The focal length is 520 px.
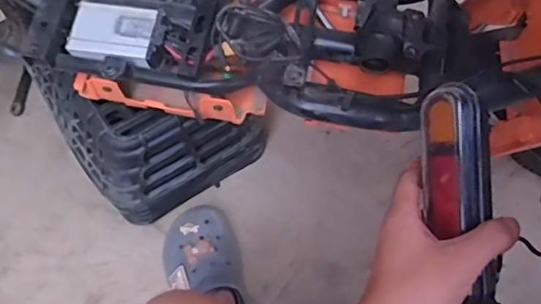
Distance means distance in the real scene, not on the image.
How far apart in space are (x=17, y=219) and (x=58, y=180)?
8.9cm

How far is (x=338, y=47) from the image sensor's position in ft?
2.14

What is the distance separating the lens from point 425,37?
2.019 feet

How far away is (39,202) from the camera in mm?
870

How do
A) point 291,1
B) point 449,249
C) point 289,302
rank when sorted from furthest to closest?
point 289,302
point 291,1
point 449,249

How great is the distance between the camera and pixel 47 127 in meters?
0.91

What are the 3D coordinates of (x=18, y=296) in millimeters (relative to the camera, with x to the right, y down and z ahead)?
(-388, 223, 815)

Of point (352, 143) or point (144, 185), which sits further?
point (352, 143)

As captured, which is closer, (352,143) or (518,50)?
(518,50)

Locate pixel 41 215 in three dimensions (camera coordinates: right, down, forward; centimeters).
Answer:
(-37.3, 10.3, 86.3)

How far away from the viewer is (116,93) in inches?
26.18

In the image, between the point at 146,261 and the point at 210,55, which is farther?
the point at 146,261

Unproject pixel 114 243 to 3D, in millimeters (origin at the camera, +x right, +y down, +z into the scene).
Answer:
(-249, 147, 839)

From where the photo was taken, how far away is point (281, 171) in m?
0.90

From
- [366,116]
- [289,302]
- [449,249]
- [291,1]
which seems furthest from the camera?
[289,302]

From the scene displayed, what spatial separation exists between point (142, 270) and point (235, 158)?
0.23 meters

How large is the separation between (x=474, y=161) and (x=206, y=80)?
0.37m

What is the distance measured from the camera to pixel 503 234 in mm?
317

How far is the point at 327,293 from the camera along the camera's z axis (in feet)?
2.65

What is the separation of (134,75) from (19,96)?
1.381 feet

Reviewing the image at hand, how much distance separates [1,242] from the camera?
2.797 ft

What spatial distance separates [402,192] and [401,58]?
11.40 inches

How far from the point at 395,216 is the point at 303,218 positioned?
519 millimetres
